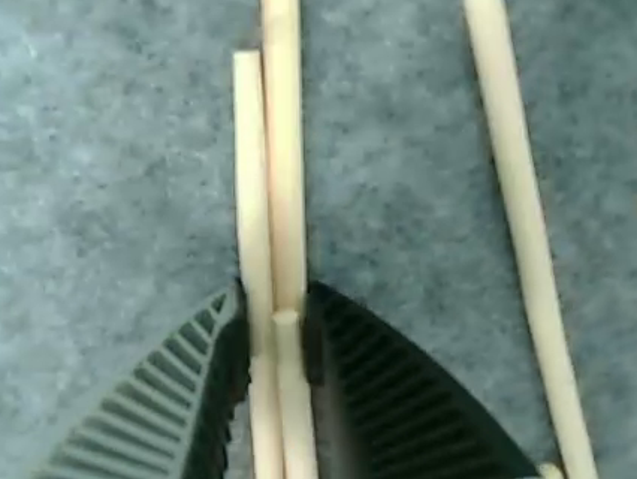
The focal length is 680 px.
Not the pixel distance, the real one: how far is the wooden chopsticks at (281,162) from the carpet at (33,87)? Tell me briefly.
Somewhere around 0.041 m.
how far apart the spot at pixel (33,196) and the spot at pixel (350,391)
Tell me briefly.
roughly 0.063 m
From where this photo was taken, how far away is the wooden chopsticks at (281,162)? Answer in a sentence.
It's about 0.116 m away.
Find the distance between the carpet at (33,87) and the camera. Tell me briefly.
Looks like 0.109 m.
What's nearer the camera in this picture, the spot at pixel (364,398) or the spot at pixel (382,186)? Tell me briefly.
Going with the spot at pixel (364,398).
